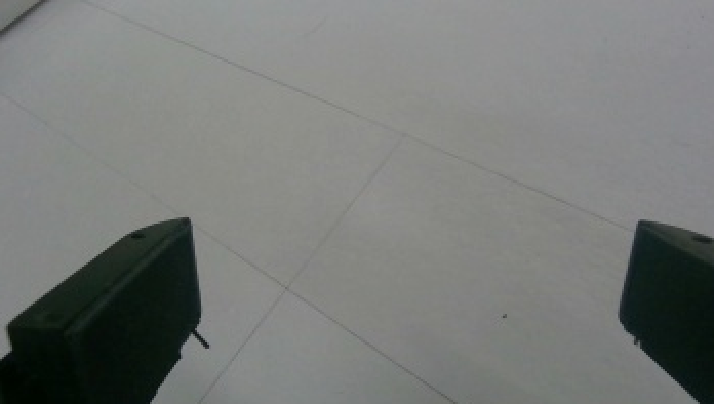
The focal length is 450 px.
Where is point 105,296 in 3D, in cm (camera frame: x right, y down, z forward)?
(-3.7, 1.4, 6.6)

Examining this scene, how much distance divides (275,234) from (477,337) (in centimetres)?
10.1

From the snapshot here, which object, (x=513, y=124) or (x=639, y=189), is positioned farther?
(x=513, y=124)

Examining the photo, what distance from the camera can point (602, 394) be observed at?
151 millimetres

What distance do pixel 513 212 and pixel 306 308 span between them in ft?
0.32

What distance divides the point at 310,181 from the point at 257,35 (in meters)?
0.12

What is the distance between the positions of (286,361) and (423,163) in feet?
0.36

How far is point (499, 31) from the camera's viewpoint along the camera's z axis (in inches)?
9.75

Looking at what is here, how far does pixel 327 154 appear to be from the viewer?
229mm

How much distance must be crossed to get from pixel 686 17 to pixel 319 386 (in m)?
0.26

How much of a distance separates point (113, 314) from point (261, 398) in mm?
124

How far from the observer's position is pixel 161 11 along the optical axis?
0.32m

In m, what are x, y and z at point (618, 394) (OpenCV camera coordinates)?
(0.091, 0.067, 0.150)

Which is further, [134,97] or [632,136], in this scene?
[134,97]

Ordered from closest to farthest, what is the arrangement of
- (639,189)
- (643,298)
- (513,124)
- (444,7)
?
(643,298) < (639,189) < (513,124) < (444,7)

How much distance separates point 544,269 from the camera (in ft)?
0.58

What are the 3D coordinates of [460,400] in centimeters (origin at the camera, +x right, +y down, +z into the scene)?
(3.8, 7.3, 16.0)

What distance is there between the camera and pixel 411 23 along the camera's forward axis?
0.27 metres

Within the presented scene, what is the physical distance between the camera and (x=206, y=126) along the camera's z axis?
10.08 inches

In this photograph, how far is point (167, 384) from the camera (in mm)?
185

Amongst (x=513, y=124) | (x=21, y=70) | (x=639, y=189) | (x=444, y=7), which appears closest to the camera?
(x=639, y=189)

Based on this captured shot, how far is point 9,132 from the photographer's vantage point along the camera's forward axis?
0.949ft

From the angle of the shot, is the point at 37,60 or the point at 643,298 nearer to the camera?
the point at 643,298
